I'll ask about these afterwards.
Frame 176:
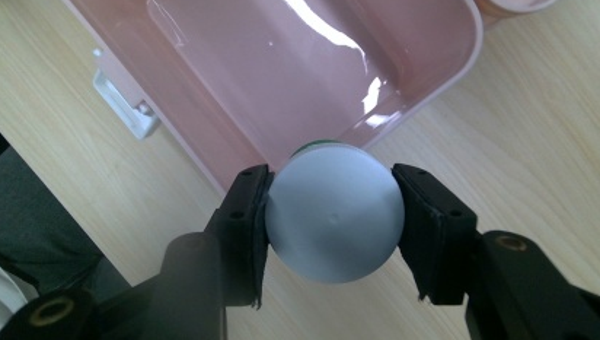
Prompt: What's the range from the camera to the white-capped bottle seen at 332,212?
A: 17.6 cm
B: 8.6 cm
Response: B: 8.6 cm

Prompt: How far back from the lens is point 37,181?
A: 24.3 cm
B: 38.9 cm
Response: B: 38.9 cm

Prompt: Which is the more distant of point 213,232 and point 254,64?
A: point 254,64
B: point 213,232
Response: A: point 254,64

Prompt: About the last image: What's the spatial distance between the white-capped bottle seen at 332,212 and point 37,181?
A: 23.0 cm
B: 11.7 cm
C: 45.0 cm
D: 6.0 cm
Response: C: 45.0 cm

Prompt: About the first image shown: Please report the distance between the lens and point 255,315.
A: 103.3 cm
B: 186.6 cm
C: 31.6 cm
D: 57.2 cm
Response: C: 31.6 cm

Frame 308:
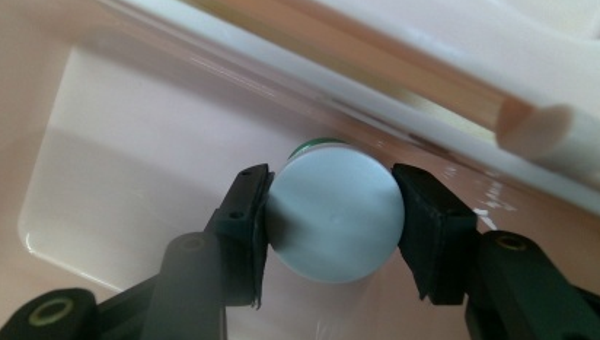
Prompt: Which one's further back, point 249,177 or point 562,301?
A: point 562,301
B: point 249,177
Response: B: point 249,177

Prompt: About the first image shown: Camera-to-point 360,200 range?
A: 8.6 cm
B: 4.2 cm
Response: A: 8.6 cm

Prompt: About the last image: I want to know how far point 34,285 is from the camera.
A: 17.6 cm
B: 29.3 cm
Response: A: 17.6 cm

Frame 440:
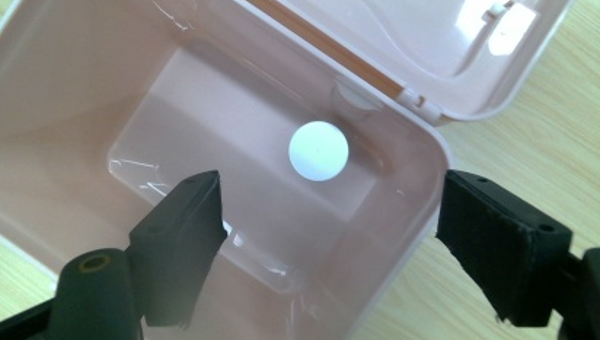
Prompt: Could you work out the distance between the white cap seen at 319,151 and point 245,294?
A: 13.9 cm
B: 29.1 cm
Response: A: 13.9 cm

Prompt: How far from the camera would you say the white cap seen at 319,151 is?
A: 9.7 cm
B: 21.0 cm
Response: B: 21.0 cm

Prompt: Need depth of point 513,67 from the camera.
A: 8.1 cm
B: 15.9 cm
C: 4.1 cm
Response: B: 15.9 cm

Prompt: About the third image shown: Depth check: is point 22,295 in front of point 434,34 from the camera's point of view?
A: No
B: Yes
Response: A: No

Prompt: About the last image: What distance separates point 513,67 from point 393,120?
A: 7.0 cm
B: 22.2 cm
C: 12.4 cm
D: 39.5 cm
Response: A: 7.0 cm

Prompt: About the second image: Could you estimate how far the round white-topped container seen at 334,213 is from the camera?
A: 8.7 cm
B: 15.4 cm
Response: A: 8.7 cm

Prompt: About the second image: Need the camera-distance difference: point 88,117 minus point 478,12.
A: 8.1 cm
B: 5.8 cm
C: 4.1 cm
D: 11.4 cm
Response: D: 11.4 cm

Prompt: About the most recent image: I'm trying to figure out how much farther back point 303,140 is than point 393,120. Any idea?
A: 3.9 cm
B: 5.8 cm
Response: B: 5.8 cm

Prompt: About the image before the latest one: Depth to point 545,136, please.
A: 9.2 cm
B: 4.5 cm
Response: B: 4.5 cm

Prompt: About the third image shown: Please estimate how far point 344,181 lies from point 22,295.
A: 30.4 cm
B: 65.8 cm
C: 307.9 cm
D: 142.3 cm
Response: A: 30.4 cm

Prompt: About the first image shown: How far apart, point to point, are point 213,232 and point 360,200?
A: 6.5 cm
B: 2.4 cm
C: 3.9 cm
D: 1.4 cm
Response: C: 3.9 cm

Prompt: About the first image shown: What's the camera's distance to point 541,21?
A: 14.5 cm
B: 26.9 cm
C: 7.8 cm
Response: B: 26.9 cm

